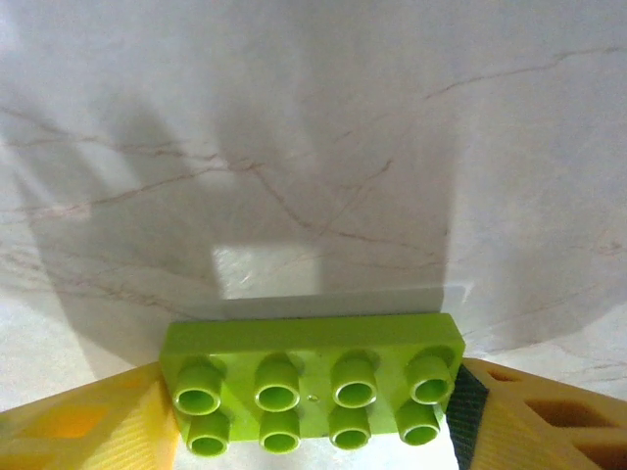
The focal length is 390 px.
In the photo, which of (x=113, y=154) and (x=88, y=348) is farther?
(x=88, y=348)

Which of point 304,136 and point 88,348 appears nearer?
point 304,136

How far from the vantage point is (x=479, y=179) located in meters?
0.072

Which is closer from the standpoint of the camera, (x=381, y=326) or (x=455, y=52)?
(x=455, y=52)

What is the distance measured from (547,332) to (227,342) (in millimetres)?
79

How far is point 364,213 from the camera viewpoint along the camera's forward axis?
74 millimetres

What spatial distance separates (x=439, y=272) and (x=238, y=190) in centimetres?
4.6

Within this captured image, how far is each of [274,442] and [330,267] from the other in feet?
0.148

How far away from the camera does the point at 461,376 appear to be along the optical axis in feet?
0.273

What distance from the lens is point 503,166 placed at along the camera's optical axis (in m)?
0.071

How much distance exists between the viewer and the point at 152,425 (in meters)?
0.075

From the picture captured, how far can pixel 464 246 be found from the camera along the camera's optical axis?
0.080m

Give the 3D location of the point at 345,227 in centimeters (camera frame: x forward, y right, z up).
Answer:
(7.5, 0.7, 0.2)

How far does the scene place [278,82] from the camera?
60 millimetres

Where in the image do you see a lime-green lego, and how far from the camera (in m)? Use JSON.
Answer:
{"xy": [313, 338], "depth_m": 0.081}

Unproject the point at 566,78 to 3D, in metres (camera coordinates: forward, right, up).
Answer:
(0.063, 0.043, 0.026)

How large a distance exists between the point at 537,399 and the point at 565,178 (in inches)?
1.65

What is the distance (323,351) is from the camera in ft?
0.261
